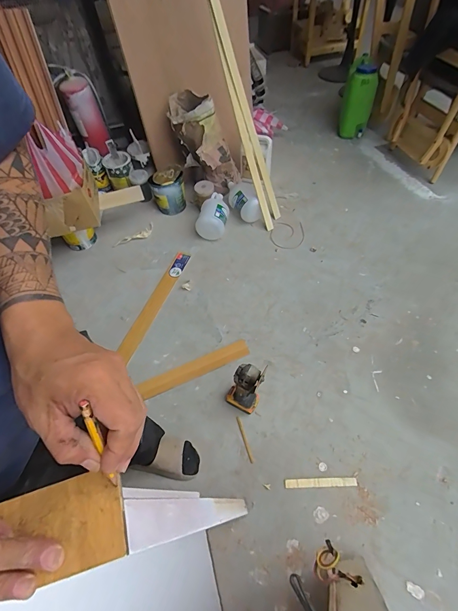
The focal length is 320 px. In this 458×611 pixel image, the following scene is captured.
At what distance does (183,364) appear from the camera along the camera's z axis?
131.2 centimetres

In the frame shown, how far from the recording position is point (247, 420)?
118.9cm

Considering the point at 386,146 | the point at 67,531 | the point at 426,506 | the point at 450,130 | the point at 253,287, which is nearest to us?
the point at 67,531

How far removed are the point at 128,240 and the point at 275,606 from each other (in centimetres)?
165.1

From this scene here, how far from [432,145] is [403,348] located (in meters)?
1.279

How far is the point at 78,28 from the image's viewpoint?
5.430ft

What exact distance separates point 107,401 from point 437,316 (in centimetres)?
152.2

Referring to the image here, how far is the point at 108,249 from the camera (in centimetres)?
173.8

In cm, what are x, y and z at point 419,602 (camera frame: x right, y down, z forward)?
(52.5, 81.7, 86.7)

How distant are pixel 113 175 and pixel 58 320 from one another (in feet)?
5.871

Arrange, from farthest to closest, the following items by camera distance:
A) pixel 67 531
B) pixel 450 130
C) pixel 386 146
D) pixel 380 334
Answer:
pixel 386 146, pixel 450 130, pixel 380 334, pixel 67 531

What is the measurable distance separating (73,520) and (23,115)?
1.235 feet

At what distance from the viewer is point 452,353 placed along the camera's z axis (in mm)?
1276

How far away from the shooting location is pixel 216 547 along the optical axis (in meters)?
0.996

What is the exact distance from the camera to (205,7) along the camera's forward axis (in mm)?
1275

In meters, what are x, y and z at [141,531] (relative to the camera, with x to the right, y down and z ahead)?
(-0.081, 0.208, 0.290)

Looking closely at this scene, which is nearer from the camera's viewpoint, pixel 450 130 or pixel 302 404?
pixel 302 404

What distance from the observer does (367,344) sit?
1.330 m

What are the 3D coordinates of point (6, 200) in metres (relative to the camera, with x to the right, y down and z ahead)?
(-0.220, -0.104, 0.312)

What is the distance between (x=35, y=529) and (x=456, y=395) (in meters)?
1.363

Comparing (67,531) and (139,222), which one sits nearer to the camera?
(67,531)

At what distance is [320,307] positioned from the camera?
4.755 feet
